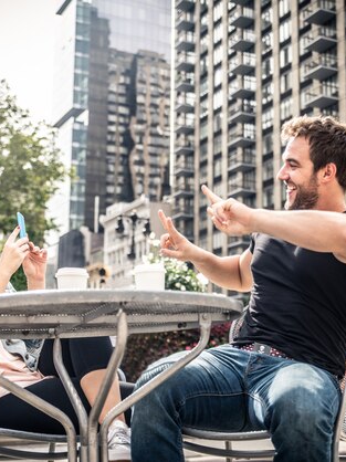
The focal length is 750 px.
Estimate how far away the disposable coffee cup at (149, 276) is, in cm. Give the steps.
Edges: (133, 276), (165, 276)
True size: about 9.6 cm
Apparent size = 165 - 133 = 32 px
Distance from the camera = focal length * true size / apparent size = 750 * 9.6 / 32 = 225.0 cm
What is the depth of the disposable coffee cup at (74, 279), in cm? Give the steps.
Edges: (55, 277), (89, 277)
True size: about 10.7 cm
Apparent size = 89 - 55 = 34 px
Distance from the camera = focal length * true size / apparent size = 750 * 10.7 / 34 = 236.0 cm
